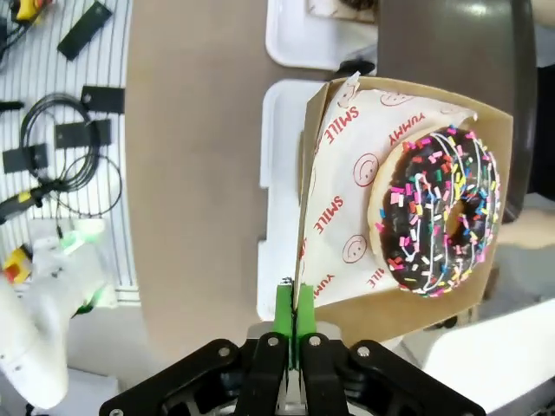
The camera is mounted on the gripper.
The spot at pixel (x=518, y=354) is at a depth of 91.5 cm.
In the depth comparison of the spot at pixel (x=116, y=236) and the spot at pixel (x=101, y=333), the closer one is the spot at pixel (x=116, y=236).
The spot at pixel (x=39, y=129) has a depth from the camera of 57.4 cm.
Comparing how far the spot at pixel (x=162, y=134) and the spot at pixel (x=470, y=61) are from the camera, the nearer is the spot at pixel (x=470, y=61).
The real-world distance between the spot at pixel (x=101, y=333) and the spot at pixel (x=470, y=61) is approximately 196.7 cm.
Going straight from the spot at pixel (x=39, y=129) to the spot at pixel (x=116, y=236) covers 33.2 cm.
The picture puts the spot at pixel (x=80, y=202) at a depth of 64.5 cm.
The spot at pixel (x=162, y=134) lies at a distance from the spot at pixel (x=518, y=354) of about 142.9 cm.
